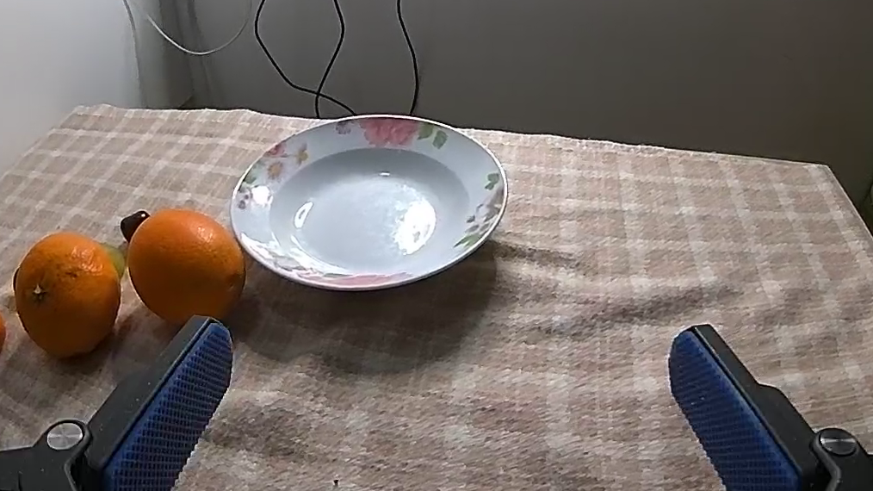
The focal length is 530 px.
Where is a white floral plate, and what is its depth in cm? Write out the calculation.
Location: (359, 203)
Edge pixels: (232, 204), (504, 204)
Apparent span = 504 - 232 = 272 px
Real span ≈ 17.6 cm
Distance = focal length · real span / apparent span = 530 · 17.6 / 272 = 34.3 cm
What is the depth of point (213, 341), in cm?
9.8
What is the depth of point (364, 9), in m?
0.680
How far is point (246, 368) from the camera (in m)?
0.257
